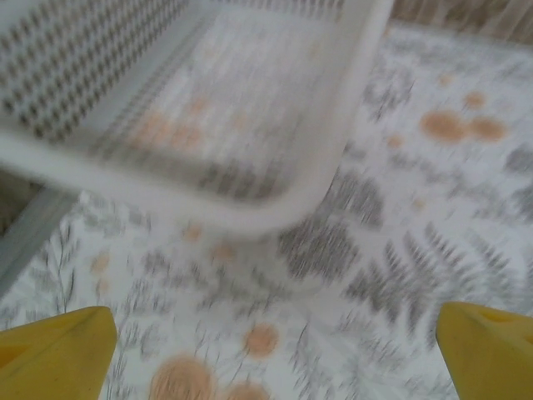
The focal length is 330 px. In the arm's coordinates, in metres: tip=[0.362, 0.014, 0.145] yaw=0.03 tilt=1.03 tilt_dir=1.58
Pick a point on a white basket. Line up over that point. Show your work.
White basket: at (206, 112)
Going straight down, the gripper lands at: (269, 368)
Offset right in the image ~ -0.059 m
Offset up in the image ~ 0.219 m
Image right, in the arm's axes = (cos(yaw), sin(yaw)) = (cos(0.03), sin(0.03)) = (1.000, 0.030)
Image up, in the arm's axes = (-sin(yaw), cos(yaw)) = (-0.030, 1.000)
Move = offset right * image right + offset up * image up = -0.059 * (1.000, 0.030) + 0.219 * (-0.030, 1.000) = (-0.066, 0.217) m
New position = tip + move = (0.362, 0.014) + (-0.066, 0.217) = (0.296, 0.231) m
Length of the move = sqrt((-0.066)**2 + 0.217**2) = 0.227 m
Lined up before the move (within 0.02 m)? 0.227 >= 0.02, so no
